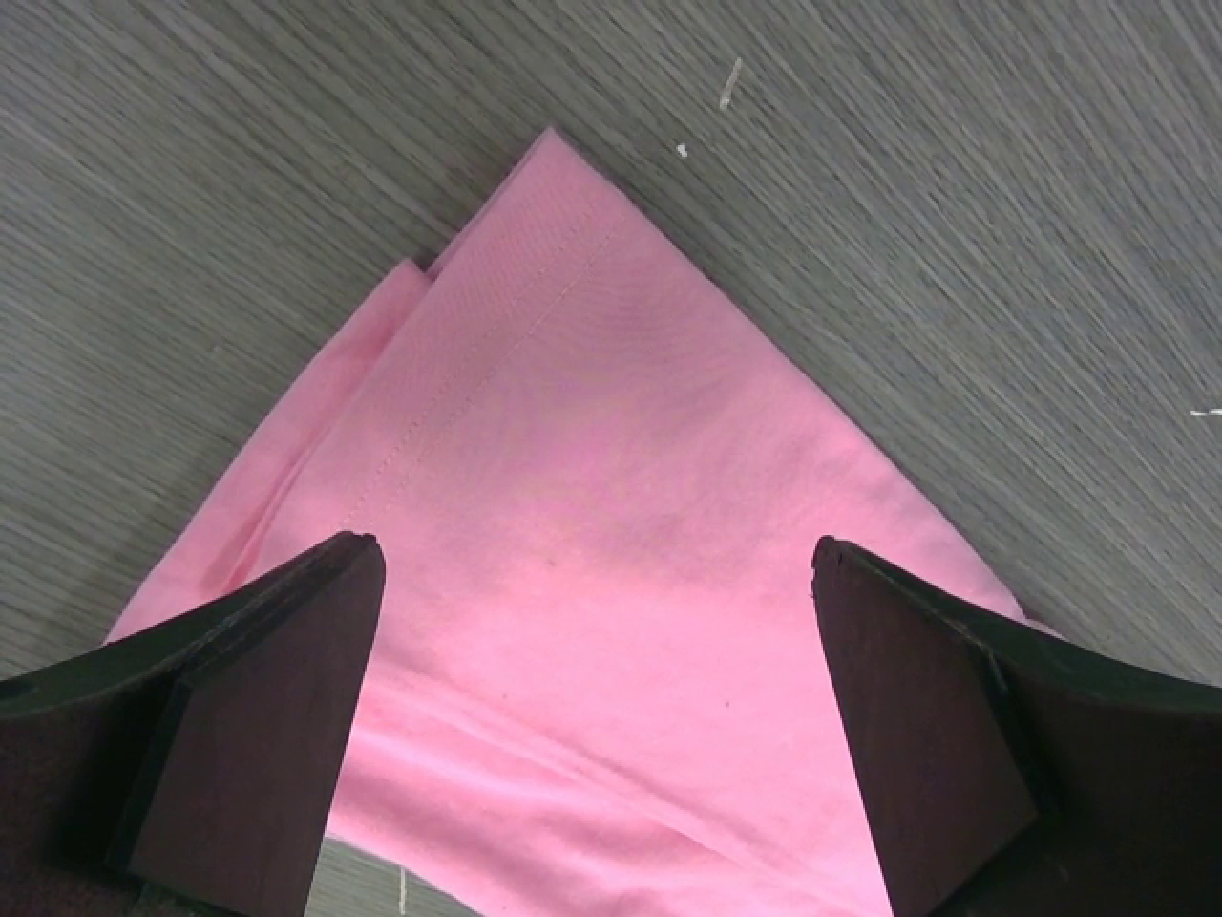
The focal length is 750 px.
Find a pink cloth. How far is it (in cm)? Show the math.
Pixel: (596, 476)
Opposite edges: (399, 862), (818, 391)
Size in pixels = √((818 - 399)² + (862 - 391)²) = 630 px
Real size ≈ 17.6 cm
Distance from the camera = focal length · real size / size in pixels = 750 · 17.6 / 630 = 21.0 cm
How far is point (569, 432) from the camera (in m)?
0.188
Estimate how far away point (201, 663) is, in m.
0.084
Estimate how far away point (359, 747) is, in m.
0.202
